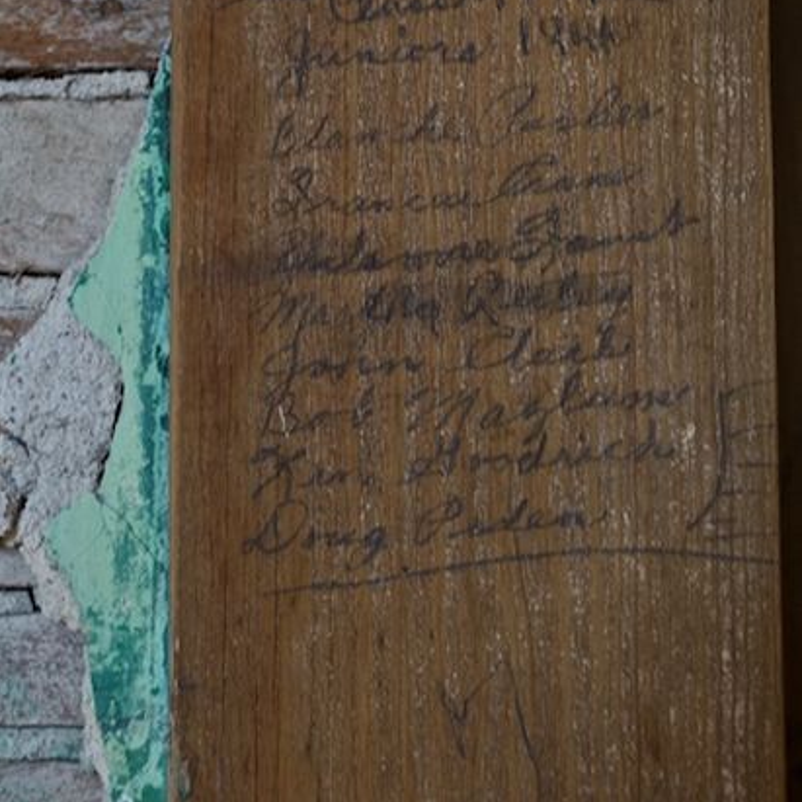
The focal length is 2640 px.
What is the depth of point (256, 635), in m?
0.547
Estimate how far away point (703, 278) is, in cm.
55.8
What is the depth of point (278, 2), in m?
0.559
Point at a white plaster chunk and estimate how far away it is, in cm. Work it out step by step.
Pixel: (47, 422)
Endpoints: (22, 545), (71, 278)
Span in the image = √((71 − 22)² + (545 − 278)²) = 271 px
True span ≈ 5.9 cm
Depth = focal length × true span ÷ span in the image = 2640 × 5.9 ÷ 271 = 57.5 cm
